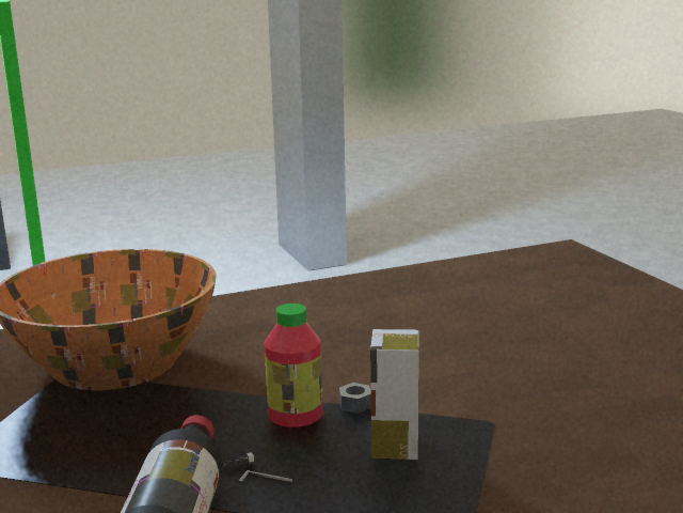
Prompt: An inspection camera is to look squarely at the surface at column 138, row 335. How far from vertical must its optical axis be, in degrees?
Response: 69 deg

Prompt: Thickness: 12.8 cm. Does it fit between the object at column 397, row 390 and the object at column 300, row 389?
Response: No

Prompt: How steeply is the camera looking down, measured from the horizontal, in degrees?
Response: 19 deg

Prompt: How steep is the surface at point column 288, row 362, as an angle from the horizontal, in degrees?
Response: 90 deg

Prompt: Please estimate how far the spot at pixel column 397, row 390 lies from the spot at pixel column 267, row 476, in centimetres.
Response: 14.1 cm

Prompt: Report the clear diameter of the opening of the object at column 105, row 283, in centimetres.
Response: 24.2 cm

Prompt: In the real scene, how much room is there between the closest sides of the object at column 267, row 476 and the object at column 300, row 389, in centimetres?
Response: 8.8 cm

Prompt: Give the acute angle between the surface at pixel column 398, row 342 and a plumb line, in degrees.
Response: 90 deg

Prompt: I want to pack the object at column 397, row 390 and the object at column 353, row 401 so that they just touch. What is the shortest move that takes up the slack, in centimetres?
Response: 4.4 cm

